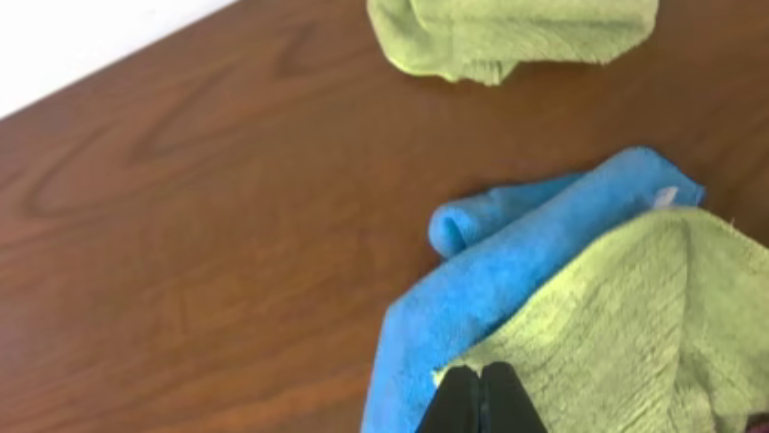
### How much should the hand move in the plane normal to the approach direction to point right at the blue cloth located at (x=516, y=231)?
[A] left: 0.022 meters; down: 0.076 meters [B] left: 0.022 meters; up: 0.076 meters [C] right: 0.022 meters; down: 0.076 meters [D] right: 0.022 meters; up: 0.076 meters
C

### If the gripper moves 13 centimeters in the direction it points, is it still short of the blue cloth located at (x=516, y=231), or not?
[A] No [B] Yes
B

